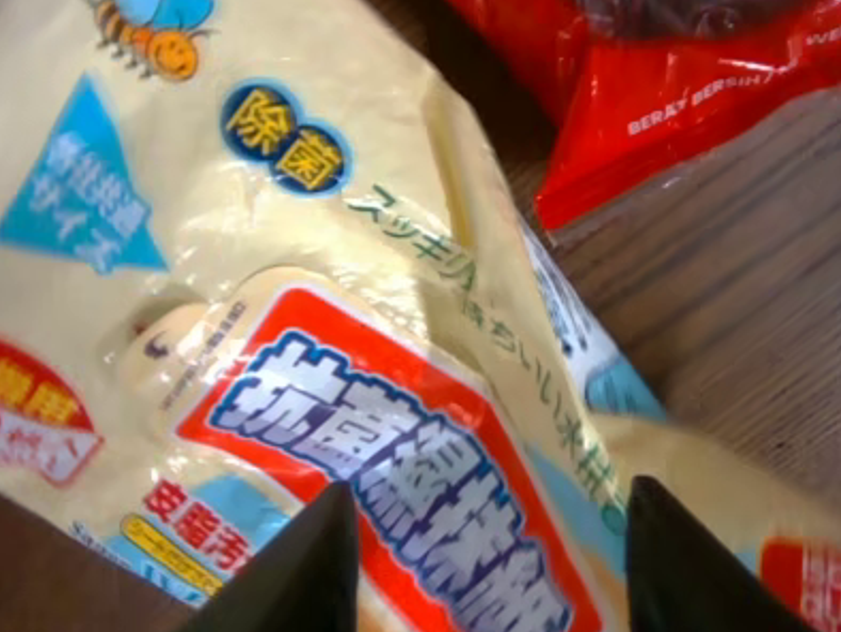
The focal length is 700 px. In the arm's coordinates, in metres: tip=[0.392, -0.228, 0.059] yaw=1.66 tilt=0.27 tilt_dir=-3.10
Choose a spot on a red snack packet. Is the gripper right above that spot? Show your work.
Red snack packet: pixel (677, 5)
Spot straight below the gripper: (490, 461)
Gap right in the image ≈ 0.033 m
Gap up in the image ≈ 0.074 m
Image right, in the arm's axes = (cos(yaw), sin(yaw)) = (cos(1.66), sin(1.66)) = (-0.089, 0.996)
Image up, in the arm's axes = (-sin(yaw), cos(yaw)) = (-0.996, -0.089)
Move = gap right × image right + gap up × image up = 0.033 × (-0.089, 0.996) + 0.074 × (-0.996, -0.089) = (-0.077, 0.026) m
New position = tip + move = (0.392, -0.228) + (-0.077, 0.026) = (0.315, -0.202) m
Distance to move = √((-0.077)² + 0.026²) = 0.081 m
Lined up (within 0.02 m)? 0.081 ≥ 0.02, so no
